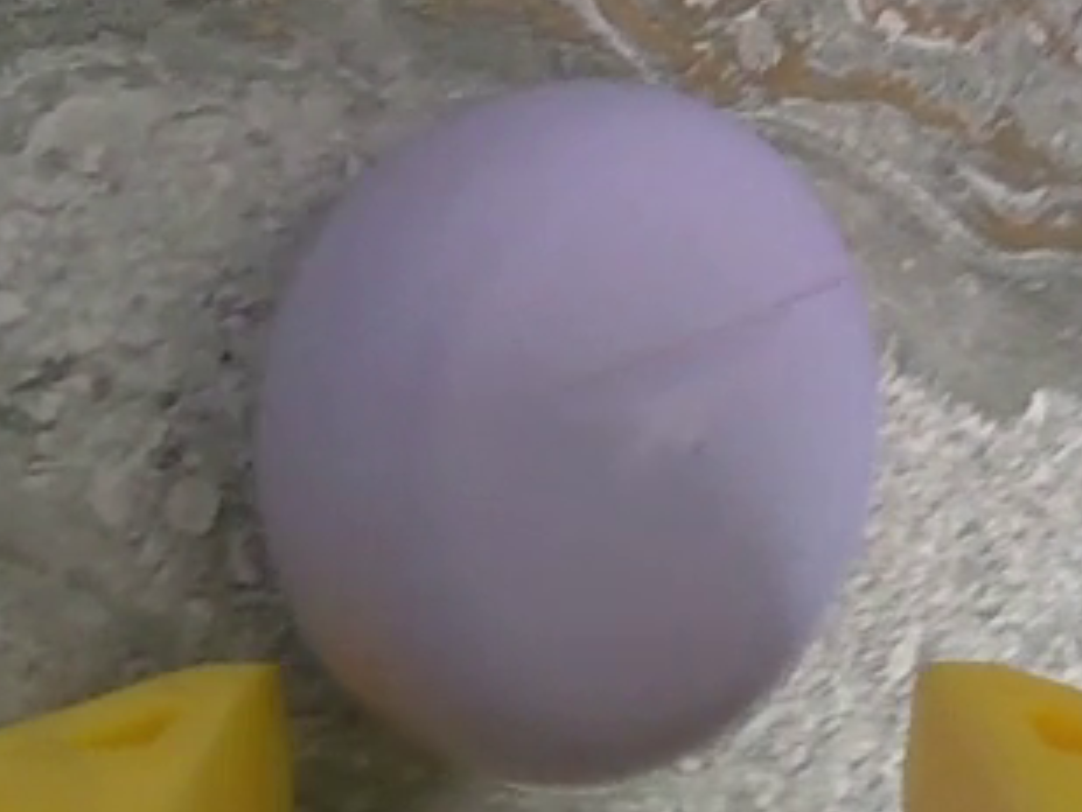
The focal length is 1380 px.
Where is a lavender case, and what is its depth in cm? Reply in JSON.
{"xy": [569, 421], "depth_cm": 9.2}
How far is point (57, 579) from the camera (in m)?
0.093
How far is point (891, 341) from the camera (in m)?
0.132
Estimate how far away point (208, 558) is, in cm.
9.9
